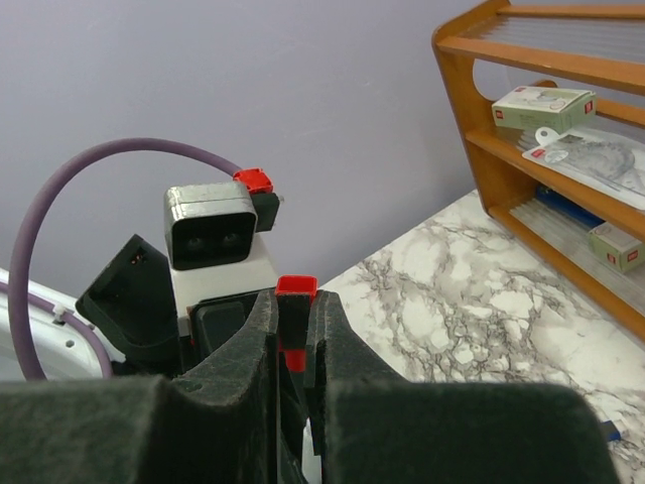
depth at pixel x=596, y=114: 0.528 metres
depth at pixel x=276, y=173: 0.721 metres
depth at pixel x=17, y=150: 0.594 metres
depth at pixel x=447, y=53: 0.569 metres
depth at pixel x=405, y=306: 0.641 metres
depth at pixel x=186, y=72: 0.621 metres
